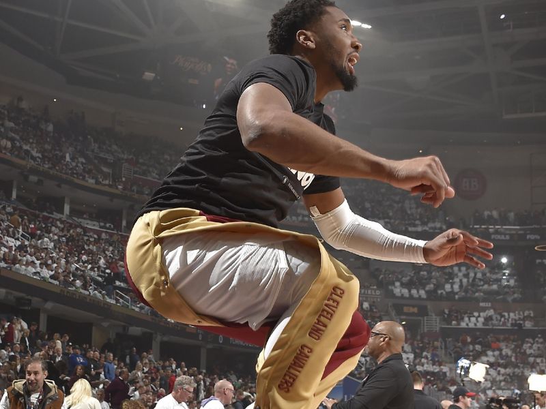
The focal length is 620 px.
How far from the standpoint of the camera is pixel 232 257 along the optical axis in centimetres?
130

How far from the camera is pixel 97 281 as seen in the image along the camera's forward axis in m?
17.5

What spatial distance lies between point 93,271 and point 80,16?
971 cm

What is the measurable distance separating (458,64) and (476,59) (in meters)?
0.78

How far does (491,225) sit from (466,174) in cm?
306

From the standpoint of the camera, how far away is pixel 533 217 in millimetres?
26672

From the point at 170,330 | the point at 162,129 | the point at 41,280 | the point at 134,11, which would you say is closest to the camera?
the point at 41,280

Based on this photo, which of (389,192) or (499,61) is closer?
(499,61)

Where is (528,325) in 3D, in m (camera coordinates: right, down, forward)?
(9.94, 4.71, 24.17)

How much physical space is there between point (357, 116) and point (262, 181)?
27.9 metres

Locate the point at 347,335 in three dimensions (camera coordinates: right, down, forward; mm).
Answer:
(170, 298, 1412)

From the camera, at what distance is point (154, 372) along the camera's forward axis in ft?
50.2

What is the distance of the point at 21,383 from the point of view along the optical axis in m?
5.38

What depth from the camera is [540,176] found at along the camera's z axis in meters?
28.4

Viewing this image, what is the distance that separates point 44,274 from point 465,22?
17053mm

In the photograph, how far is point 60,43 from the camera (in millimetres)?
22359

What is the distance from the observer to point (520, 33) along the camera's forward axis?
2248 cm

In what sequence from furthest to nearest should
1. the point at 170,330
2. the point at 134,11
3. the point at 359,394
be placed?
the point at 134,11, the point at 170,330, the point at 359,394

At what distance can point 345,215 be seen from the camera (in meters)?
2.05

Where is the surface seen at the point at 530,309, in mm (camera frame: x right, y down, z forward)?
(10332, 4229, 24938)

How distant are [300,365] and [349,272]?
9.0 inches

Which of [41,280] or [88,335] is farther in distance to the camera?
[88,335]
